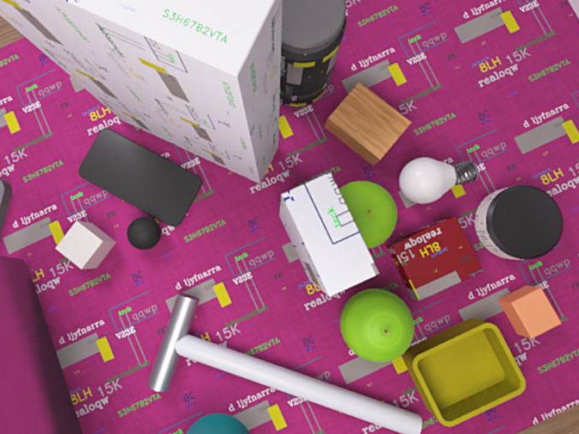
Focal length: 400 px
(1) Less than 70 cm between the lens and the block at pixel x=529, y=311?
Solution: Yes
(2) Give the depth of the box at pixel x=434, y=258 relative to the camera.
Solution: 46.8 cm
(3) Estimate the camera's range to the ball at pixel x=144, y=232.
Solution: 44.6 cm
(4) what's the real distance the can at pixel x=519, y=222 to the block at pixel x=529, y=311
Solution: 9.9 cm
